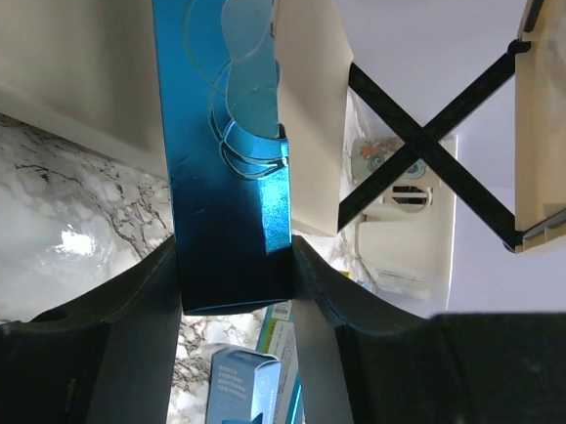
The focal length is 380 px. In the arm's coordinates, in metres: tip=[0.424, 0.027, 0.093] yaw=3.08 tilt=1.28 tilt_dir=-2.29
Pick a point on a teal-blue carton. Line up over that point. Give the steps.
Teal-blue carton: at (243, 375)
Going straight down, the gripper lands at: (102, 233)
Gap right in the image: about 0.093 m
Gap up in the image: about -0.104 m
Image right, in the arm's axes = (cos(yaw), sin(yaw)) = (cos(3.08), sin(3.08)) = (-0.998, 0.062)
Image up, in the arm's axes = (-sin(yaw), cos(yaw)) = (-0.062, -0.998)
Move = gap right * image right + gap up * image up = 0.093 * (-0.998, 0.062) + (-0.104) * (-0.062, -0.998) = (-0.086, 0.110) m
Goal = tip + move = (0.424, 0.027) + (-0.086, 0.110) = (0.338, 0.137) m
Distance to move = sqrt((-0.086)^2 + 0.110^2) = 0.140 m
Lined up before the move (within 0.02 m)? 0.140 >= 0.02, so no
